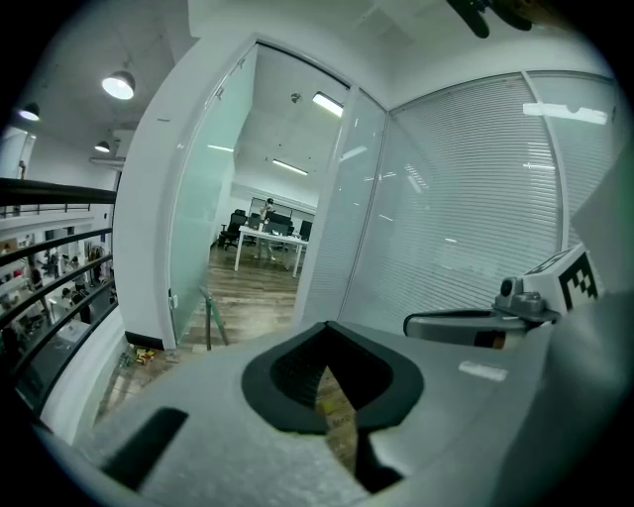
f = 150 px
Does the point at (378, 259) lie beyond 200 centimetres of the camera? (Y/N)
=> N
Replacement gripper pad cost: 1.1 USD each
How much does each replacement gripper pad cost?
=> 1.1 USD
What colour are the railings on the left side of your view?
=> Black
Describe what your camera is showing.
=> A wide, round view past a grey gripper shows an open glass door leading into an office with a white table and dark chairs, with a railing on the left and blinds behind glass on the right.
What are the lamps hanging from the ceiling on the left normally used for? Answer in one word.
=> Lighting
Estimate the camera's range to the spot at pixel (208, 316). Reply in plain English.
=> 43.5 centimetres or so.
